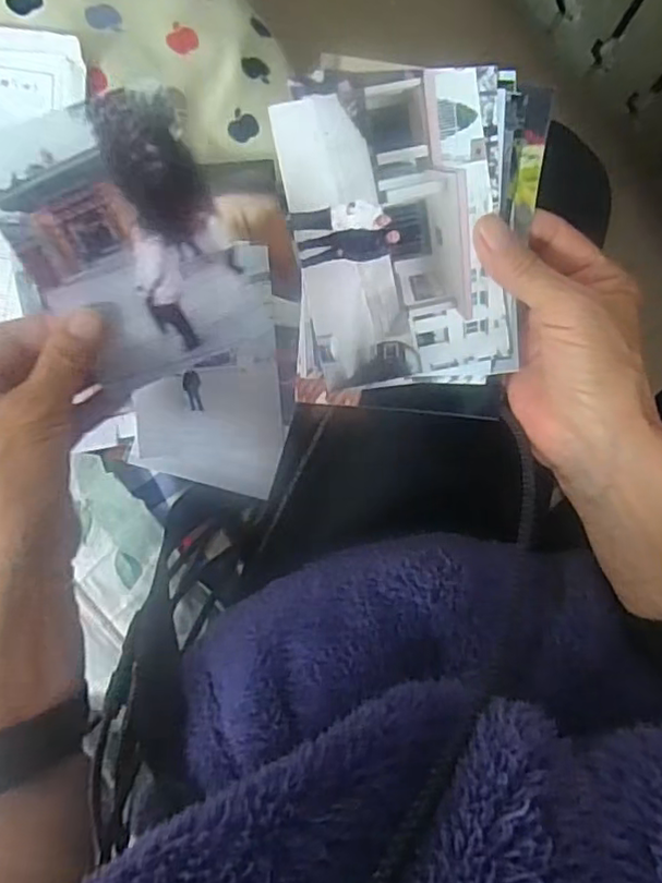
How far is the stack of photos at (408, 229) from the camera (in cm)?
30.2
